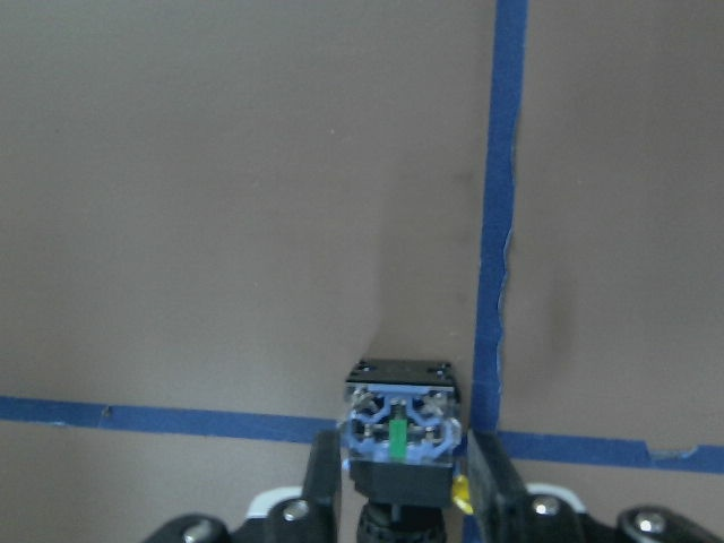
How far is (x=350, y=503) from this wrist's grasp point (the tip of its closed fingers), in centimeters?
4.3

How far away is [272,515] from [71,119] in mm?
156

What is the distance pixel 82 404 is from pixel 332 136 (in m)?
0.137

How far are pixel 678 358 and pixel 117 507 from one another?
0.209m

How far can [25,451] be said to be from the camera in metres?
0.203

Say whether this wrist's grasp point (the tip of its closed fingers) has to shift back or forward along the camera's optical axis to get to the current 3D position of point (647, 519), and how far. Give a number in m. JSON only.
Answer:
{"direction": "back", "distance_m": 0.058}

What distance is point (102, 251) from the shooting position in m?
0.191

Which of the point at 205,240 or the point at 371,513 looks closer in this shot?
the point at 371,513

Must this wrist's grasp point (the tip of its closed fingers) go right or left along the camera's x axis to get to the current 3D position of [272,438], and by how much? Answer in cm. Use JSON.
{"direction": "left", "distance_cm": 4.5}

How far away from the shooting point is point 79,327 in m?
0.195

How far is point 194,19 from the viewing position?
0.588 feet

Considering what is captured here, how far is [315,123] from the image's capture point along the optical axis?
0.178 m

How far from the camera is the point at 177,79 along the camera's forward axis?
18.2 centimetres

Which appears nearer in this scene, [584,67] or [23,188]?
[584,67]

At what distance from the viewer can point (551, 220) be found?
17.2cm

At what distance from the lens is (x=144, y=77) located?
0.601 ft

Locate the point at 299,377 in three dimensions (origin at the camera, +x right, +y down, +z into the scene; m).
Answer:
(-0.023, 0.037, 0.187)

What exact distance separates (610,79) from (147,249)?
0.545ft

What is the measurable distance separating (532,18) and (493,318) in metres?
0.097

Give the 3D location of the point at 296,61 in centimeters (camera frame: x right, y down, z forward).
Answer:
(-2.2, -7.1, 17.7)

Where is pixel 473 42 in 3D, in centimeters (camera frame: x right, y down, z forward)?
(3.6, -7.5, 16.9)

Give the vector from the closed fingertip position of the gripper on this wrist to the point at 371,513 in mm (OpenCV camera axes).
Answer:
(-10, 17, 4)

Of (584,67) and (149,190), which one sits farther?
(149,190)

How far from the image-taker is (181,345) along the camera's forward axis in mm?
191

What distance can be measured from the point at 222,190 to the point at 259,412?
0.081m
